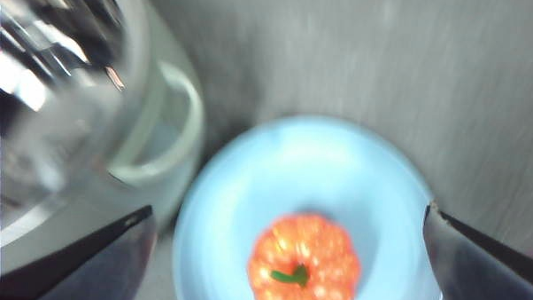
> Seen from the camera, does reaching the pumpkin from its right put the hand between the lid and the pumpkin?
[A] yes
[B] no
[B]
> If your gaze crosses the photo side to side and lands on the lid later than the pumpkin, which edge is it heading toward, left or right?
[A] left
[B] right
[A]
